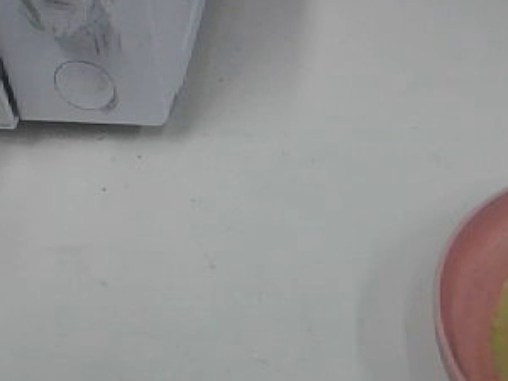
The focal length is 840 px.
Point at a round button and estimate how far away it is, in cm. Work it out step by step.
Pixel: (85, 87)
Edge pixels: (56, 85), (114, 85)
Size in the image = 114 - 56 = 58 px
Real size: about 3.5 cm
Depth = focal length * real size / size in the image = 840 * 3.5 / 58 = 50.7 cm
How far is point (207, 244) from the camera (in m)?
0.481
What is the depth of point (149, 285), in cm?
46.2
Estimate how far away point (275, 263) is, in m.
0.471
